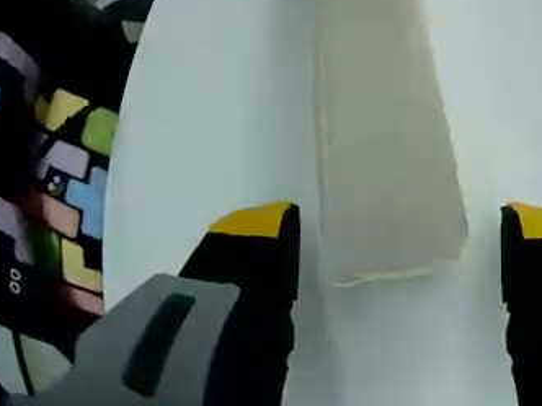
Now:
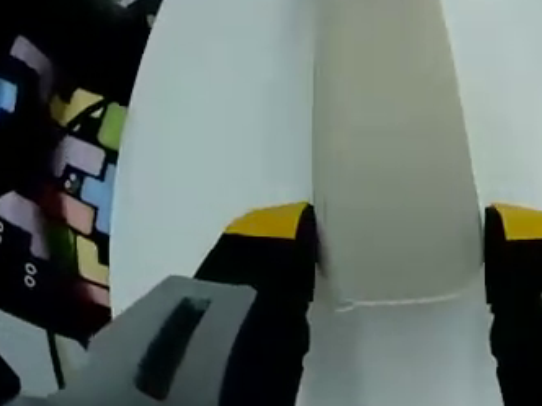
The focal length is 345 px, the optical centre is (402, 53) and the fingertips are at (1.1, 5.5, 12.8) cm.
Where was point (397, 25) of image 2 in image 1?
[390, 34]
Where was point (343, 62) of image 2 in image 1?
[341, 67]
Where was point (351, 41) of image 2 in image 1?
[348, 48]
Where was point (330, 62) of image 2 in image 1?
[329, 67]
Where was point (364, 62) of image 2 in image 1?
[361, 67]
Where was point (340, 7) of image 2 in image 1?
[337, 17]
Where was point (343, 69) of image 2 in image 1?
[341, 72]
